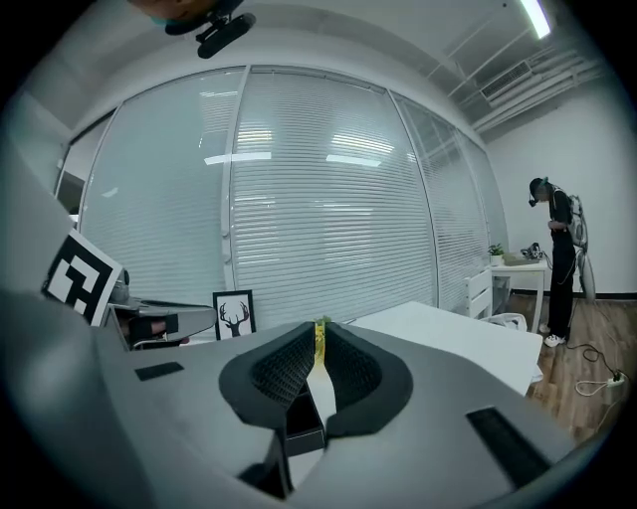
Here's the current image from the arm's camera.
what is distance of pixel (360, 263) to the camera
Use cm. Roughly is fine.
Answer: 67 centimeters
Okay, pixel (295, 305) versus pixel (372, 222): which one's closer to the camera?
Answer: Pixel (295, 305)
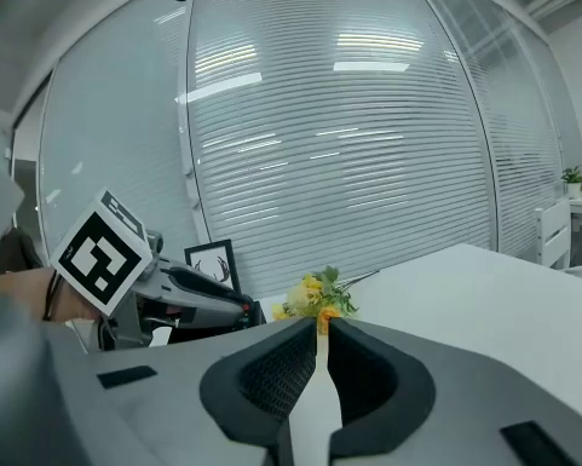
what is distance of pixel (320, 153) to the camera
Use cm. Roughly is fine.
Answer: 50 centimeters
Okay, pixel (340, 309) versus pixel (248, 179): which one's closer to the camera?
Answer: Pixel (340, 309)
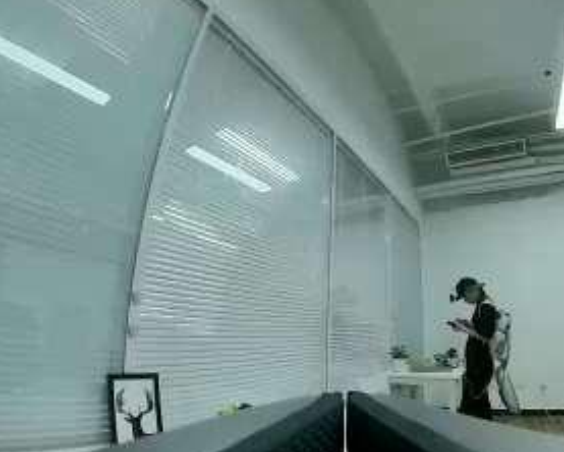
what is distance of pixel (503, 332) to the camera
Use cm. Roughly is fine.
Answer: 186 centimeters
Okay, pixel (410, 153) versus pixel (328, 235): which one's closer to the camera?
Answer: Pixel (328, 235)
